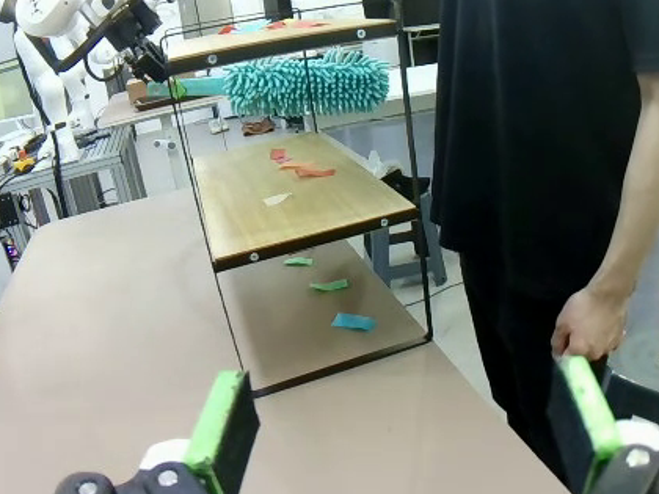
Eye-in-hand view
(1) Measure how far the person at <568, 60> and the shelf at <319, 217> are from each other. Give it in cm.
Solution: approx 32.2 centimetres
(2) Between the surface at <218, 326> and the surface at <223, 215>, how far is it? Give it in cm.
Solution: Close to 17.5 centimetres.
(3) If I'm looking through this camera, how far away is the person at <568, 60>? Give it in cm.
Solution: Depth: 55.5 centimetres.
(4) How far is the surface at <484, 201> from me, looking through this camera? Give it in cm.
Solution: Estimated at 75.0 centimetres.
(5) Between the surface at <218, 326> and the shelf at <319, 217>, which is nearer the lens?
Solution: It's the shelf at <319, 217>.
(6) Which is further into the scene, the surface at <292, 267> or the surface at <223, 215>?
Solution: My answer is the surface at <292, 267>.
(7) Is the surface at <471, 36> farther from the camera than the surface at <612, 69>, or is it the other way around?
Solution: The farther one is the surface at <471, 36>.
